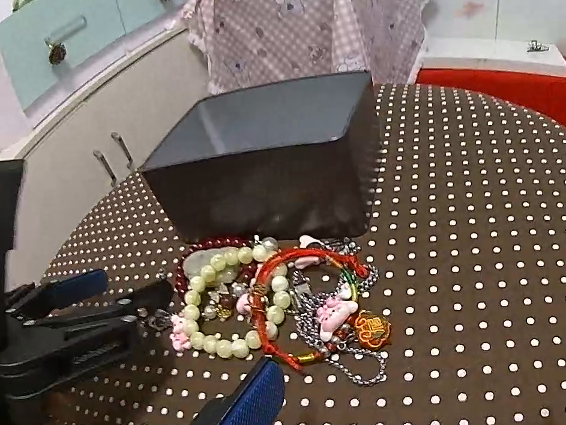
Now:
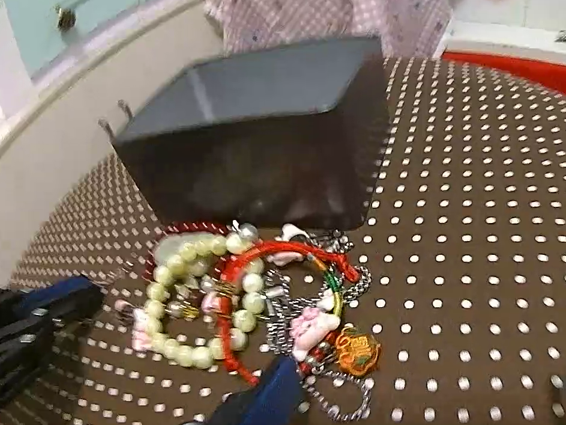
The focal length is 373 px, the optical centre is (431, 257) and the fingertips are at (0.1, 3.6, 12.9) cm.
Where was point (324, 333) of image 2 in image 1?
[345, 317]
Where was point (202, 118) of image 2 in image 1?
[215, 149]
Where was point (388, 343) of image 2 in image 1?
[397, 322]
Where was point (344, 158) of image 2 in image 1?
[351, 178]
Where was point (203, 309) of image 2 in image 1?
[237, 308]
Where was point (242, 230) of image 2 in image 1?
[263, 242]
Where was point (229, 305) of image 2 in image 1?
[262, 302]
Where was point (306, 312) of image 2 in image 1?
[329, 302]
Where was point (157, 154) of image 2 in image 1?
[176, 181]
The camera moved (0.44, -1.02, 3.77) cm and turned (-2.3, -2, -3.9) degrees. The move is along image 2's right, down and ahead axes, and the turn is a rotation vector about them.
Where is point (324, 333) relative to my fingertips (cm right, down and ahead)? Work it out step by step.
Same point in image 1: (345, 317)
Lens distortion: small
Corrected for the turn = (345, 317) rotated by (2.3, 2, 3.9) degrees = (356, 296)
Shift in y = 296 - 333 = -37 px
Pixels from centre = 296 - 257 = 39 px
Depth = (focal length · move down - pixels from centre · move ahead) / shift = (373 · (-1.02) - 39 · 3.77) / (-37) = (-380.46 - 147.03) / (-37) = -527.49 / (-37) = 14.3 cm
Right of the camera ≈ -4.3 cm
Down from the camera ≈ 3.1 cm
Offset = (right, down, depth) - fingertips = (-4.3, 3.1, 14.3) - (0.1, 3.6, 12.9) = (-4.4, -0.5, 1.4) cm
Between the fingers? maybe
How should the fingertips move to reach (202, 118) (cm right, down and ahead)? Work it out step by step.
Same point in image 1: (215, 149)
Lens distortion: too large to triangulate
Depth ≈ 13.8 cm
Right of the camera ≈ -10.5 cm
Down from the camera ≈ -6.3 cm
Offset = (right, down, depth) - fingertips = (-10.5, -6.3, 13.8) - (0.1, 3.6, 12.9) = (-10.6, -9.9, 0.9) cm
Between the fingers? no
